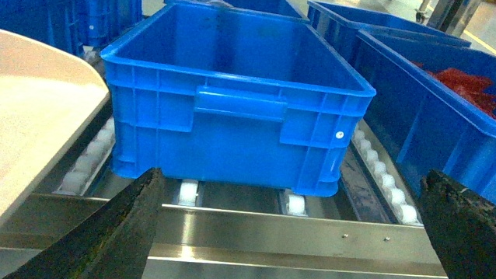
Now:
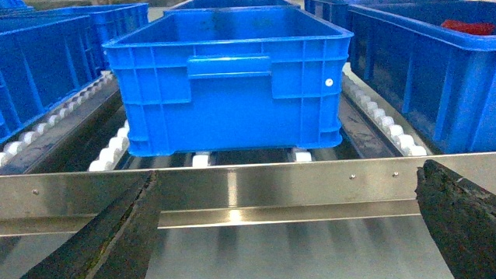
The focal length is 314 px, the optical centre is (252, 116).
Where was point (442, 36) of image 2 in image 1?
[459, 108]
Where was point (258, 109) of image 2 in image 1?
[261, 149]
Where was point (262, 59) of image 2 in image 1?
[278, 104]
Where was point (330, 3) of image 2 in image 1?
[338, 22]
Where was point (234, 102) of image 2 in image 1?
[237, 139]
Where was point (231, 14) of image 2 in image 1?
[237, 16]
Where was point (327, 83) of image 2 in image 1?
[338, 135]
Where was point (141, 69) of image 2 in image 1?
[141, 90]
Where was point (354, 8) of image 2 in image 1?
[365, 37]
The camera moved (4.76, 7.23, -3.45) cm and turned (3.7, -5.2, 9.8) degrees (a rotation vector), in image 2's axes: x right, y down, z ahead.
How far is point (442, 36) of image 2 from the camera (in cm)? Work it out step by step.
In image 1: (459, 108)
Lens distortion: small
Corrected for the turn = (459, 108) rotated by (-3.7, 5.2, -9.8) degrees = (499, 88)
Shift in x = 499 - 442 = 57 px
Pixels from centre = 499 - 252 = 247 px
Depth = (focal length · move right - pixels from centre · move ahead) / shift = (314 · 4.76 - 247 · (-3.45)) / 57 = (1494.64 - (-852.15)) / 57 = 2346.79 / 57 = 41.2 cm
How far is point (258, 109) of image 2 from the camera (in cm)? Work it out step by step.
In image 1: (261, 149)
Lens distortion: small
Corrected for the turn = (261, 149) rotated by (-3.7, 5.2, -9.8) degrees = (297, 165)
Shift in y = 165 - 109 = 56 px
Pixels from centre = 165 - 116 = 49 px
Depth = (focal length · move down - pixels from centre · move ahead) / shift = (314 · 7.23 - 49 · (-3.45)) / 56 = (2270.22 - (-169.05)) / 56 = 2439.27 / 56 = 43.6 cm
